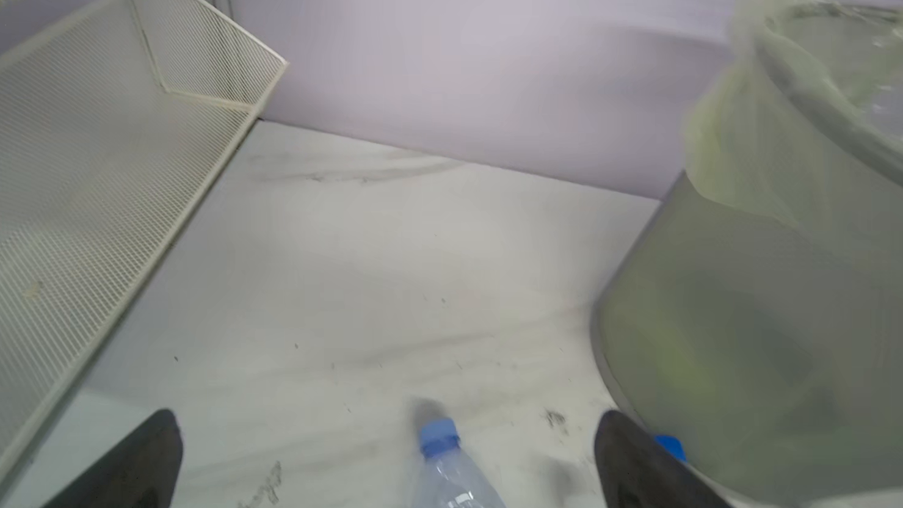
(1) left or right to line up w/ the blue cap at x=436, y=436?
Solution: Right.
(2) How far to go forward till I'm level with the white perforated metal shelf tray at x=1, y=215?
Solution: About 6.7 inches.
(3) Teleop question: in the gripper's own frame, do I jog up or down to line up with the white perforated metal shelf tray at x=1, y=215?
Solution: Down.
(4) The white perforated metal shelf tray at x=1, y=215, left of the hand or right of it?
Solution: Left.
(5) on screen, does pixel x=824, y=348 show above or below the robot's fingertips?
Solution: Above.
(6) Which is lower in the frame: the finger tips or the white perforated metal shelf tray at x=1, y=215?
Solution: The finger tips.
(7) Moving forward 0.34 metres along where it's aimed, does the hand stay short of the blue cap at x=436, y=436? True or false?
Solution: False.
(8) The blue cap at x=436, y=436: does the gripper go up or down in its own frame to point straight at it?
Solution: Down.
